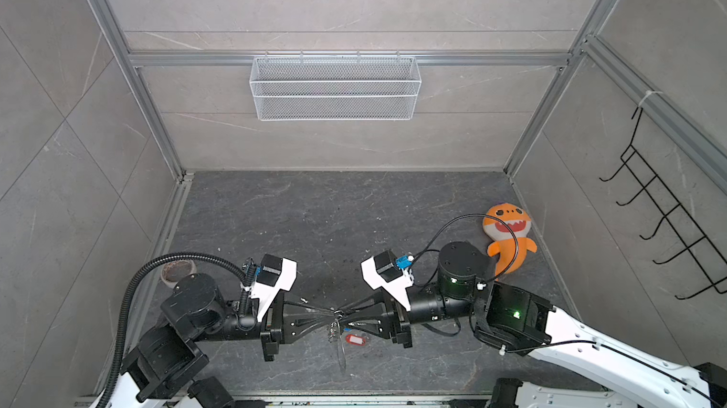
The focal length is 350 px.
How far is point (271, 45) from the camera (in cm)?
91.7
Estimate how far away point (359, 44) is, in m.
0.914
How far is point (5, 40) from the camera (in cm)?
60.4
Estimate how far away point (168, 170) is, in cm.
121.6
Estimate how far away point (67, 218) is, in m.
0.754
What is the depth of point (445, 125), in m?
1.117
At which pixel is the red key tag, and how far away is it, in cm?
(352, 339), 85.8 cm
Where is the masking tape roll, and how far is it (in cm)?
(173, 271), 98.2 cm
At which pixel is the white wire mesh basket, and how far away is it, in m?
(279, 93), 0.952 m
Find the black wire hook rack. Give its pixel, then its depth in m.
(722, 276), 0.594 m
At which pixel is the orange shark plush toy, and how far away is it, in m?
(508, 225), 0.982 m
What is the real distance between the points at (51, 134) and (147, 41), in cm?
35.5
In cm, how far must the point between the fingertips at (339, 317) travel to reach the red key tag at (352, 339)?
36.5
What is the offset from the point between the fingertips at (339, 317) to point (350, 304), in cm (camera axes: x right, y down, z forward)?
1.7, -2.0, -0.3
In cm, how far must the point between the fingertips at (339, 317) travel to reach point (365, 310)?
5.0
